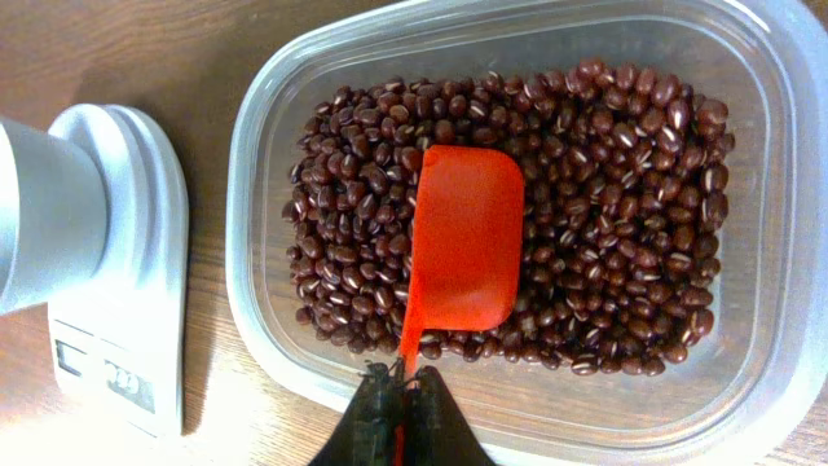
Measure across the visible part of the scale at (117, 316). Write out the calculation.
Physical size ~ 21.3 cm
Opposite edges: (118, 106), (118, 414)
Size in pixels = 414 - 106 = 308 px
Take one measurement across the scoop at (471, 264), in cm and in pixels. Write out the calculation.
Physical size ~ 2.9 cm
Opposite edges: (413, 258), (518, 269)
Size in pixels = sqrt((518 - 413)**2 + (269 - 258)**2) = 106 px
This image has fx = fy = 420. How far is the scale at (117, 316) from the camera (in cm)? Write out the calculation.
Distance = focal length * physical size / size in pixels = 420 * 21.3 / 308 = 29.0 cm
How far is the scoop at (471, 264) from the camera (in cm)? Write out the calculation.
Distance = focal length * physical size / size in pixels = 420 * 2.9 / 106 = 11.5 cm
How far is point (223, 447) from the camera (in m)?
0.262
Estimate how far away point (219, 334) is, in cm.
26.5
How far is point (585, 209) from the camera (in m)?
0.121
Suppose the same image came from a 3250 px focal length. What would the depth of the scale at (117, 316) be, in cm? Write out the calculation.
Distance = focal length * physical size / size in pixels = 3250 * 21.3 / 308 = 224.8 cm
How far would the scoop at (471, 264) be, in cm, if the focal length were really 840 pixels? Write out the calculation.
Distance = focal length * physical size / size in pixels = 840 * 2.9 / 106 = 23.0 cm
